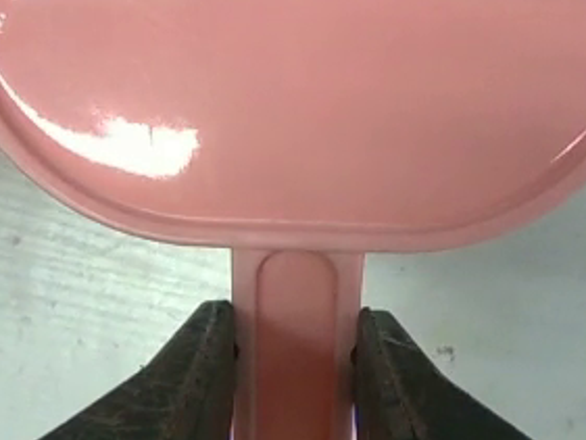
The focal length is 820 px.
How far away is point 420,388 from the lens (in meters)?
0.10

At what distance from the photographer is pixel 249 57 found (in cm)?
13.1

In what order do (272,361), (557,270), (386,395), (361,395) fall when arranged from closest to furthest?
(386,395)
(361,395)
(272,361)
(557,270)

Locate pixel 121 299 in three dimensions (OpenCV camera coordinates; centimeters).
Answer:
(-5.7, 2.7, 27.7)

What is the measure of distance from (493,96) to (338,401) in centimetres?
5.9

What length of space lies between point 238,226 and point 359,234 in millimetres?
20

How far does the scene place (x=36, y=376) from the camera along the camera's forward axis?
0.28 meters

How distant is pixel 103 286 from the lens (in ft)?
0.91

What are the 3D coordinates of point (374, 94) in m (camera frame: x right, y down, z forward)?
(0.013, -0.020, 0.131)

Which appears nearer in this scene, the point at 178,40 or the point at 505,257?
the point at 178,40

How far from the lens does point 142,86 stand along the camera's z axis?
13.3 centimetres

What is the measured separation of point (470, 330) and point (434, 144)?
0.475 feet

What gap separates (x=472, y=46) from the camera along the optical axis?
12.8 cm

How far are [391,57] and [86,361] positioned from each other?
0.623 ft

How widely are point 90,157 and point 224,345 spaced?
40 millimetres

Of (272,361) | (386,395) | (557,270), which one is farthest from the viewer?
(557,270)

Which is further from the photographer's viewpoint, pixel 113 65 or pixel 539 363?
pixel 539 363

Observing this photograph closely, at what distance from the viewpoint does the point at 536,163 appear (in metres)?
0.13

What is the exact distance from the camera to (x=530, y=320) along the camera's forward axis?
0.26 meters

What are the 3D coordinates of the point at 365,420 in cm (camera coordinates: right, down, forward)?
(1.0, 2.8, 11.7)

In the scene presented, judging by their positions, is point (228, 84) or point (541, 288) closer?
point (228, 84)

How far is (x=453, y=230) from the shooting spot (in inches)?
5.35

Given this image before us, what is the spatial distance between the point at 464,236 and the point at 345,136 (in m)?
0.03
